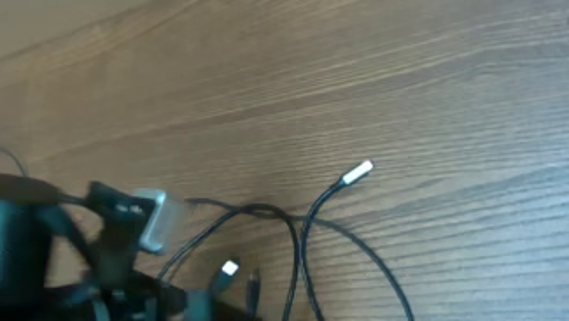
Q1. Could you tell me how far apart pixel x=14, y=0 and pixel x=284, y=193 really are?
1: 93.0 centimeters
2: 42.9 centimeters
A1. 2

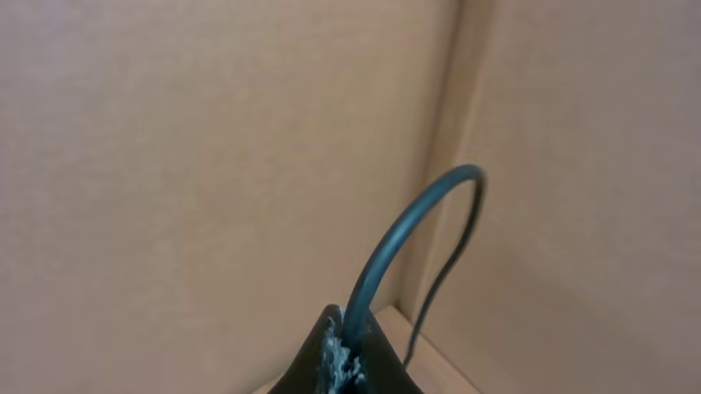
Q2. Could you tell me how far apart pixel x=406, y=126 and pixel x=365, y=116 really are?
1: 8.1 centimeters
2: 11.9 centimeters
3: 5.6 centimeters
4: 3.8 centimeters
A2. 1

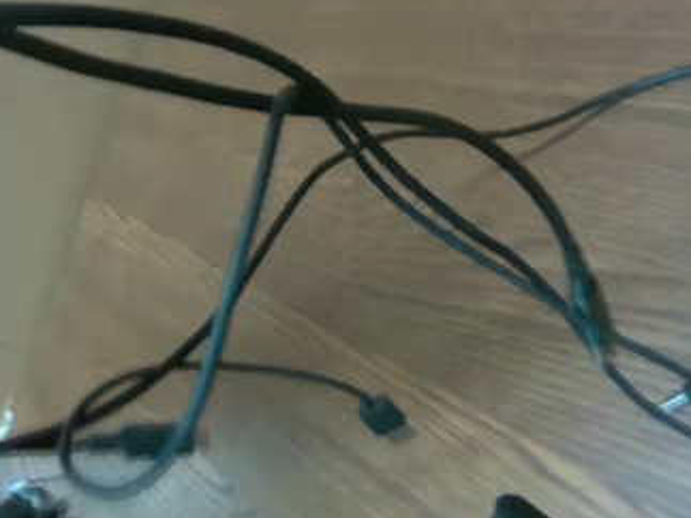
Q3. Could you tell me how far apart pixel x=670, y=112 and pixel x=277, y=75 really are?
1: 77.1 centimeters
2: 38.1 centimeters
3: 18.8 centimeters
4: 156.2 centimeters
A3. 2

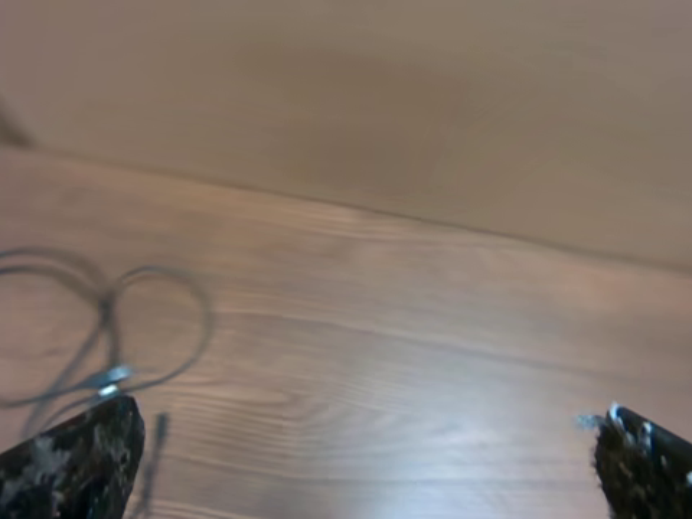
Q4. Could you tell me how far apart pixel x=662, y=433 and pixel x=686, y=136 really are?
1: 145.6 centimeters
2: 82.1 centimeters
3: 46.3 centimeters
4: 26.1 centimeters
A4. 3

